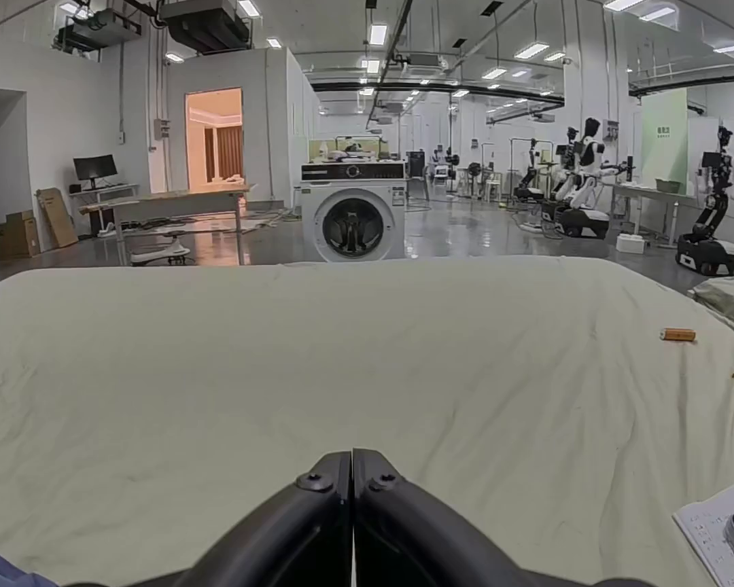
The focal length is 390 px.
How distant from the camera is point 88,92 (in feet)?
15.282

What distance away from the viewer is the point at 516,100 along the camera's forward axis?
710.5 centimetres

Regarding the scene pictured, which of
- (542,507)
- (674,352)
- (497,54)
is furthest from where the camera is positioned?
(497,54)

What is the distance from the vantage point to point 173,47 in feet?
19.115

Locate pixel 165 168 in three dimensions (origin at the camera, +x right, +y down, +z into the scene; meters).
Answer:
(-3.675, -2.272, 6.193)

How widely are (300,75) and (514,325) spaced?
308.19 inches

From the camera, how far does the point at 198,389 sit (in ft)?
1.496

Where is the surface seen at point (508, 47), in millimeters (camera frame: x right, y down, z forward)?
(3101, -5336, 6959)

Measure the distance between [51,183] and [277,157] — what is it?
12.534 ft

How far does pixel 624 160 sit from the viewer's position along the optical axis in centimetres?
576.8

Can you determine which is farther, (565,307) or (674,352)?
(565,307)

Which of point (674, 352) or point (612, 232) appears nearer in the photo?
point (674, 352)

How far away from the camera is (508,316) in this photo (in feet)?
2.156

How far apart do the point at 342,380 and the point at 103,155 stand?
6.971 meters

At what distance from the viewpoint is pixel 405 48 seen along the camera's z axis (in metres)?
7.493

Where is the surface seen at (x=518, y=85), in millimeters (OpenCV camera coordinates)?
(3316, -4521, 7220)

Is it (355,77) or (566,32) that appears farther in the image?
(355,77)

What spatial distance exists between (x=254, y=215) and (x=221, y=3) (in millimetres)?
3417

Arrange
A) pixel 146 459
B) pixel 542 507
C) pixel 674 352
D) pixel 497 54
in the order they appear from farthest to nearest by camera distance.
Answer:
pixel 497 54, pixel 674 352, pixel 146 459, pixel 542 507

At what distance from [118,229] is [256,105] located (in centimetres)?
518.7

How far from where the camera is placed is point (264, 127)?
6.297 meters

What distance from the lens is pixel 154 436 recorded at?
364mm

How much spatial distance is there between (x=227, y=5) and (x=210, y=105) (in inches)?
86.91
